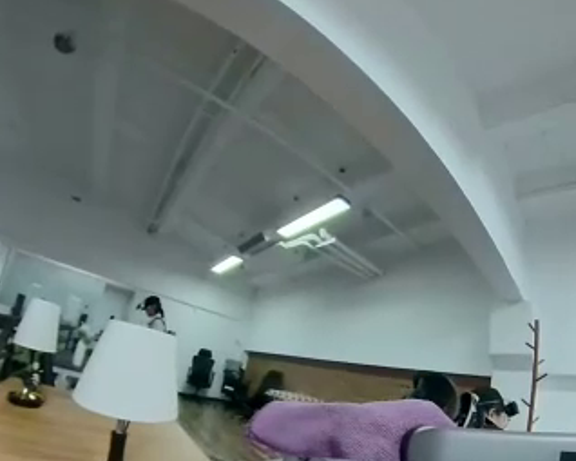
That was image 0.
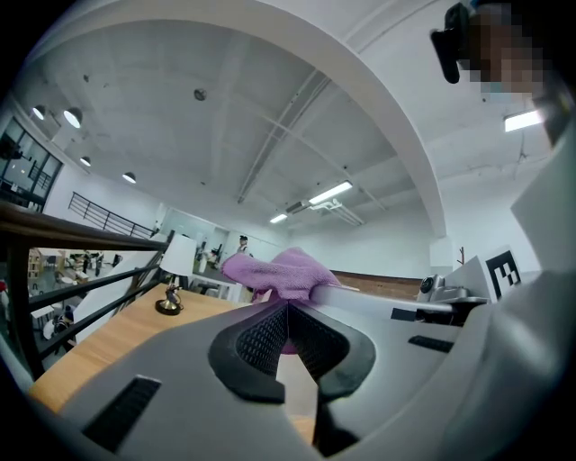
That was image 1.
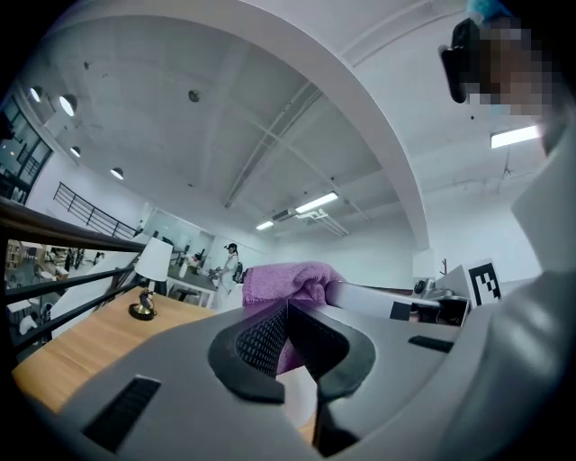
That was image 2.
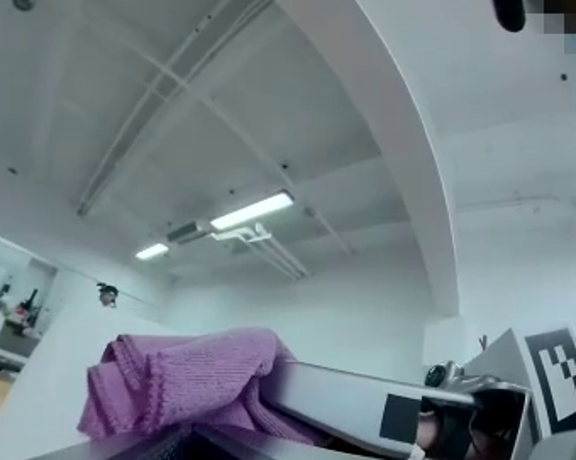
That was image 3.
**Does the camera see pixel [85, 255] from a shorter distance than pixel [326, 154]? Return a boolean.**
false

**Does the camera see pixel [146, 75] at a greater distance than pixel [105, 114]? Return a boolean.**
false

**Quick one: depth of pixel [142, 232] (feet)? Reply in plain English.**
Depth: 16.9 ft.

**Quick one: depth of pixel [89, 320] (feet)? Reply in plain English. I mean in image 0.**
The camera is 17.0 ft from pixel [89, 320].

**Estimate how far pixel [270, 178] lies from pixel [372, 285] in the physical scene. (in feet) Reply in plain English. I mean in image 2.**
The distance is about 12.2 ft.

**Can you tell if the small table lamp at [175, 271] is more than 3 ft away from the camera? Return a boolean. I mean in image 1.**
false

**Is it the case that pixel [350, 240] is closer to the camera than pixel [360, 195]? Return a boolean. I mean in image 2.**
false

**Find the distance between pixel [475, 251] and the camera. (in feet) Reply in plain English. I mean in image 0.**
5.8 ft or so.

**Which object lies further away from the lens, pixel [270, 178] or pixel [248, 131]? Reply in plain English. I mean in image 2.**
That's pixel [270, 178].

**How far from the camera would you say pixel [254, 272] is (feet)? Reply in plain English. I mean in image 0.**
The camera is 20.9 ft from pixel [254, 272].

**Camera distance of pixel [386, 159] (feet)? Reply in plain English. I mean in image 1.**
6.6 ft from the camera.

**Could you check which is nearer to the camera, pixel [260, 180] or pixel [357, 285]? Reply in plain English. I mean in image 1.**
Pixel [357, 285], it seems.

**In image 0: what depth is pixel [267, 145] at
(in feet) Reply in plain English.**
It's 11.3 ft away.

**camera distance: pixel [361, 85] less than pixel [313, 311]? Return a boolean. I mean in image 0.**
true

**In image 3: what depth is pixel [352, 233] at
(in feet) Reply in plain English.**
Somewhere near 12.4 ft.

